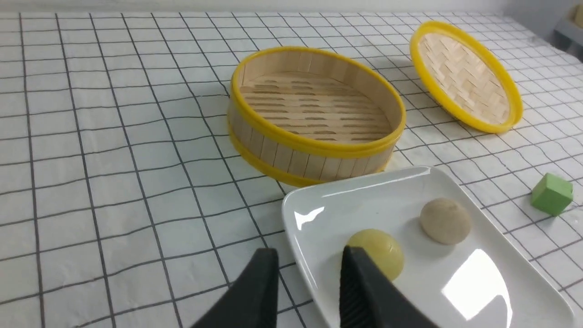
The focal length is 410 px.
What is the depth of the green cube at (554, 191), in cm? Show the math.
Real span ≈ 5.0 cm
Opposite edges: (544, 211), (561, 178)
Span in the image = √((561 - 544)² + (211 - 178)²) = 37 px
Distance = focal length × real span / span in the image = 410 × 5.0 / 37 = 55.4 cm
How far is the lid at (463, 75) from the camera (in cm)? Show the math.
Real span ≈ 22.2 cm
Opposite edges: (417, 30), (513, 125)
Span in the image = √((513 - 417)² + (125 - 30)²) = 135 px
Distance = focal length × real span / span in the image = 410 × 22.2 / 135 = 67.4 cm
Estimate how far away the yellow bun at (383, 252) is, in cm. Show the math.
Real span ≈ 5.2 cm
Opposite edges: (359, 231), (402, 268)
Span in the image = √((402 - 359)² + (268 - 231)²) = 57 px
Distance = focal length × real span / span in the image = 410 × 5.2 / 57 = 37.4 cm
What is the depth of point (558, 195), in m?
0.52
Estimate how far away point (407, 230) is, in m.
0.46
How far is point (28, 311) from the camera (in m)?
0.32
